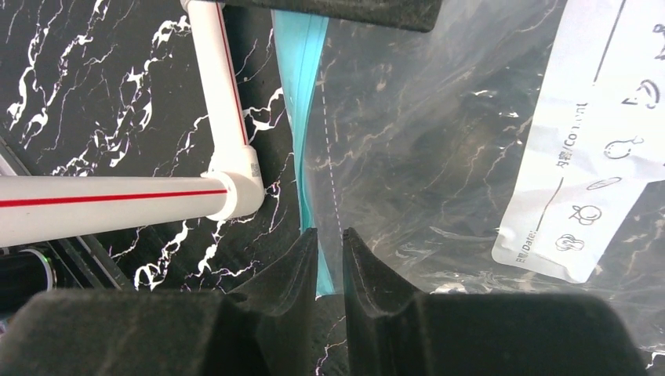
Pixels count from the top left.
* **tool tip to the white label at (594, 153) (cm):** 16.5
